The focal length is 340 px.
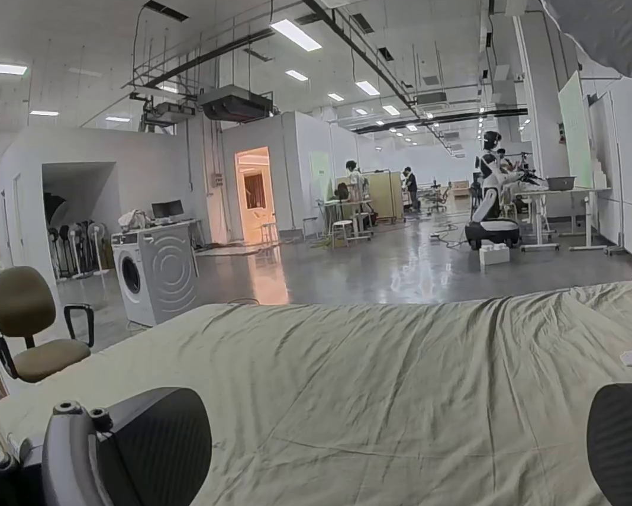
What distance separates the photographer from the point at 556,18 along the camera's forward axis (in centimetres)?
79.2

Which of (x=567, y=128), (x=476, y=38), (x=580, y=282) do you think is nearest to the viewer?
(x=580, y=282)

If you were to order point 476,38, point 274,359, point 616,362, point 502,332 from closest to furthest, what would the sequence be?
point 616,362
point 502,332
point 274,359
point 476,38

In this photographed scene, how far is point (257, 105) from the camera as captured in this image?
7.366 m

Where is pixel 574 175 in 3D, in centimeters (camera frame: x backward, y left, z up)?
(-328.7, -323.4, 97.5)

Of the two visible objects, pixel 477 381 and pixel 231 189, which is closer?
pixel 477 381

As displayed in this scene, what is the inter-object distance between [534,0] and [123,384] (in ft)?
23.710

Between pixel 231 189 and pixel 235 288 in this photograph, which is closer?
pixel 235 288

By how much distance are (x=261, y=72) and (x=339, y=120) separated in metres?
2.399

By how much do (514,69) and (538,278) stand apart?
586.8 centimetres

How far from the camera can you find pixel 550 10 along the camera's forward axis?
783mm

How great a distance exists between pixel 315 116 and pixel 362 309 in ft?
25.427

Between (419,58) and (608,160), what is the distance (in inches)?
247.36

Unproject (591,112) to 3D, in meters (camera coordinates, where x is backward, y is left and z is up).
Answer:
(-2.930, -3.359, 1.769)

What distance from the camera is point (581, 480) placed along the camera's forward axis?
304mm

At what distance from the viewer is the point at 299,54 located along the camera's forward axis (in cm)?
718.5

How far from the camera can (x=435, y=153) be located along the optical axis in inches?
287.29

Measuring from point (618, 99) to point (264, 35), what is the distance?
503.9 cm

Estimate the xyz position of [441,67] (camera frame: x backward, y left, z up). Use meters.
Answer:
(-7.173, -2.985, 4.698)

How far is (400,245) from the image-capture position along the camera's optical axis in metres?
5.401

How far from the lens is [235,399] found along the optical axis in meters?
0.760

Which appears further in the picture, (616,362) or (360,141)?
(360,141)

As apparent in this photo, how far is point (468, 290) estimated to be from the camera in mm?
2689
